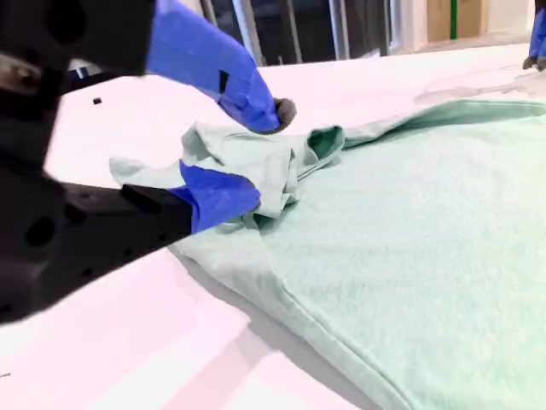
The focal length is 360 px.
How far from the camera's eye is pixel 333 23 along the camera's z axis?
162.6cm

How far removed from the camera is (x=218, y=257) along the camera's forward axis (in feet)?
0.543

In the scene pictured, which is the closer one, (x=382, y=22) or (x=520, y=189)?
(x=520, y=189)

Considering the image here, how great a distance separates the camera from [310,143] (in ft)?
0.927

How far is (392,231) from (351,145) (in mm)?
135

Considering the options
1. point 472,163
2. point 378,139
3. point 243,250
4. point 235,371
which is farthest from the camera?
point 378,139

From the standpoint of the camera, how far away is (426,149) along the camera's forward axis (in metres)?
0.259

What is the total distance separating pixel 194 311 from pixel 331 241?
0.233 feet

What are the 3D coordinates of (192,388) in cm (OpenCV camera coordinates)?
(-3.2, 6.8, 12.1)

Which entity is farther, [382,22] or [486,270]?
[382,22]

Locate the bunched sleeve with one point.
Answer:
(256, 158)

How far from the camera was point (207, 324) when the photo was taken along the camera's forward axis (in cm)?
14.5

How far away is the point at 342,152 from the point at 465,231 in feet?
0.444

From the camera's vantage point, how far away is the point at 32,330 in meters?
0.163

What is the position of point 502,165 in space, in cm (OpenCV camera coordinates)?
(12.3, -2.1, 21.9)

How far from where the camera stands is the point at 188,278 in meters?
0.174

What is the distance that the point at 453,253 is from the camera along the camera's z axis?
15.8 cm

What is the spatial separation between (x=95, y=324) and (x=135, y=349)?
3.0cm
